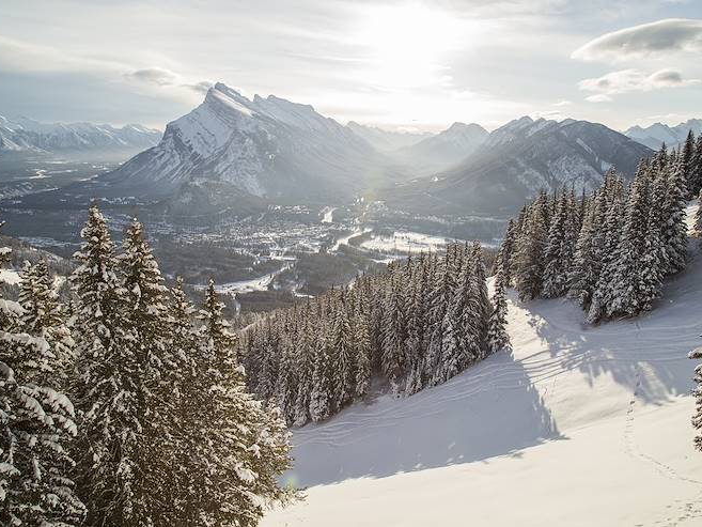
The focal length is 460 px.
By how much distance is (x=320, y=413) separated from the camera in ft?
179

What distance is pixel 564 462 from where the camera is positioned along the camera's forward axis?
2466 cm

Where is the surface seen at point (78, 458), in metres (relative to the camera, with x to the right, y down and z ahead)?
(-8.42, 6.02, 14.06)

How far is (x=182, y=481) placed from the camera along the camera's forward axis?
16007 millimetres

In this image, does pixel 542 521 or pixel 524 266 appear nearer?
pixel 542 521

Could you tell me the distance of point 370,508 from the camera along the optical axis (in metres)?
24.2

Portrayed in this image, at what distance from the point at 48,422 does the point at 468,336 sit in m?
45.7

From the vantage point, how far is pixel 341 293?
68986mm

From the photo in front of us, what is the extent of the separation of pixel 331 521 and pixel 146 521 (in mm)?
11261

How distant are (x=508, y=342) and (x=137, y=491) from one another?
45.7m

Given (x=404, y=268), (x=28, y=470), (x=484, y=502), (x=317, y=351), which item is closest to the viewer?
(x=28, y=470)

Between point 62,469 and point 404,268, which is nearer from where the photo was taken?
point 62,469

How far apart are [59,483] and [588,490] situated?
19934mm

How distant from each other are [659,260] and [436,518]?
128ft

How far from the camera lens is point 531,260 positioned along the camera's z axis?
6132cm

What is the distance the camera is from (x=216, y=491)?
54.4ft

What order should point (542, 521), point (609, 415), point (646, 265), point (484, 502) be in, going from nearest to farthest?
point (542, 521) < point (484, 502) < point (609, 415) < point (646, 265)

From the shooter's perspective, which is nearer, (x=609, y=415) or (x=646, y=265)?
(x=609, y=415)

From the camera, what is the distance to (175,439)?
15.9 meters

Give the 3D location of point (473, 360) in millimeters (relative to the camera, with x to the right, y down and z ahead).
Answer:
(13985, 11089, 52353)

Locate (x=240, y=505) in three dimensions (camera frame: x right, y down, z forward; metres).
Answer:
(-4.20, 9.22, 17.43)

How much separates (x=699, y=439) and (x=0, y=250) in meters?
20.2

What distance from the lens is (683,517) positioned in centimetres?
1483
